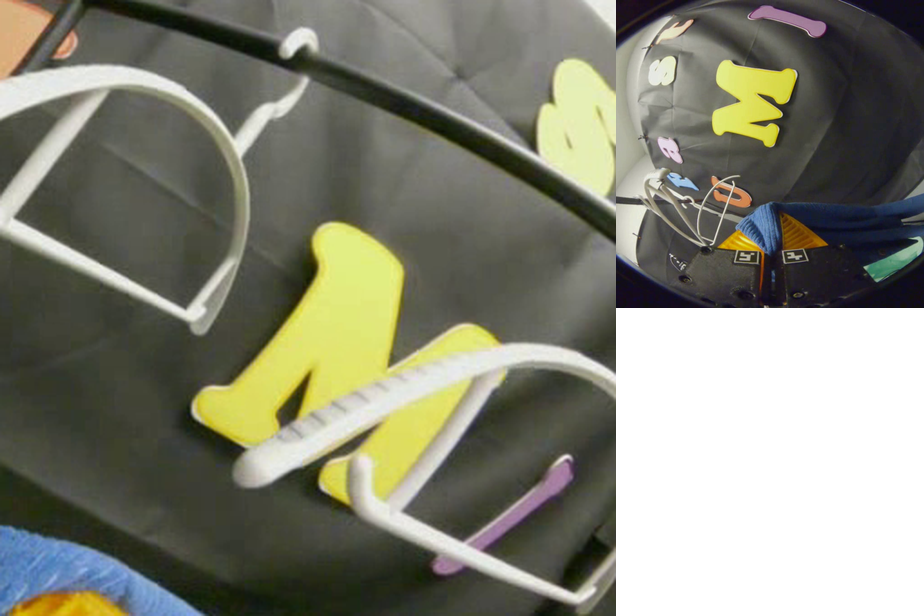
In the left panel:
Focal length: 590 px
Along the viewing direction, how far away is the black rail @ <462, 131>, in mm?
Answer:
263mm
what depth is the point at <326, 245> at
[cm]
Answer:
59.7cm
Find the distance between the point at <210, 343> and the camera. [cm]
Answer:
57.3cm
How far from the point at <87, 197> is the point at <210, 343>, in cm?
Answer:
20.3cm
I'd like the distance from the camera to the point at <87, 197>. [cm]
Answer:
50.8cm
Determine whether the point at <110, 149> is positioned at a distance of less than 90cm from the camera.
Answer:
yep
